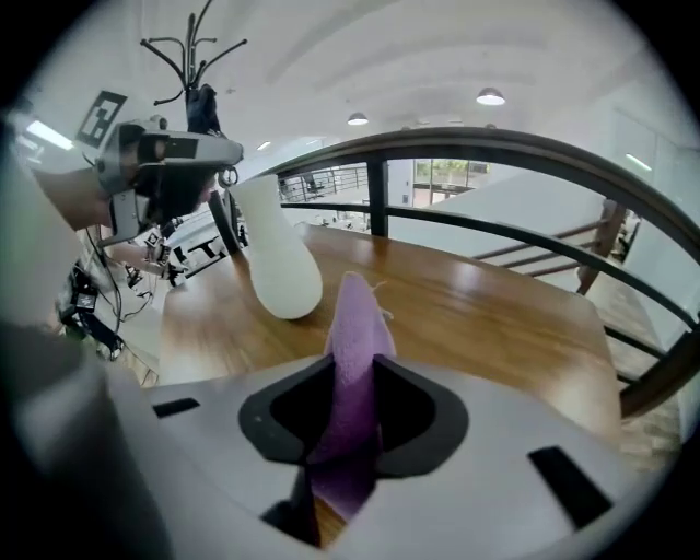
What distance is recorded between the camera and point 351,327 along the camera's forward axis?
0.10 meters

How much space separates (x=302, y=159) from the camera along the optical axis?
599 mm

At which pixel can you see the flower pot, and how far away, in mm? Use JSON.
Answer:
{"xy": [276, 257], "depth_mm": 188}

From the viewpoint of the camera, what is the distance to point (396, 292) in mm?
285

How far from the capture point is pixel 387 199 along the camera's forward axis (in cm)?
51.9

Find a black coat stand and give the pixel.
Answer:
(191, 72)

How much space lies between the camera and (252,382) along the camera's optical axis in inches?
2.51

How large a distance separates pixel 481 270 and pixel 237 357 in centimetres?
47.6

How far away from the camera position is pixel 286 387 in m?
0.06

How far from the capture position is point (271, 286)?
0.20 meters

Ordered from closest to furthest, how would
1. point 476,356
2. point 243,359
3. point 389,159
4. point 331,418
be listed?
point 331,418
point 476,356
point 243,359
point 389,159

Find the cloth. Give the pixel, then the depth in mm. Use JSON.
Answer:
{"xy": [356, 329], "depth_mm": 103}

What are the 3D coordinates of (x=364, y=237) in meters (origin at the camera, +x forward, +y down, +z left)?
(0.499, -0.118, -0.033)

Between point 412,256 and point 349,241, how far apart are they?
0.20 metres

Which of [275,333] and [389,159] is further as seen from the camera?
[389,159]

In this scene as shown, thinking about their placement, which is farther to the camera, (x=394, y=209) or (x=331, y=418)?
(x=394, y=209)

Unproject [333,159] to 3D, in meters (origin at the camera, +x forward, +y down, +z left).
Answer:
(0.511, -0.415, 0.074)

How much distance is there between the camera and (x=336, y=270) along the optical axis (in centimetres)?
36.3

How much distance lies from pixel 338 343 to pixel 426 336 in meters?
0.16

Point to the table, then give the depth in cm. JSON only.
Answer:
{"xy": [492, 318], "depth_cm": 20.6}

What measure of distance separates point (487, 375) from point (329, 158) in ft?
2.29
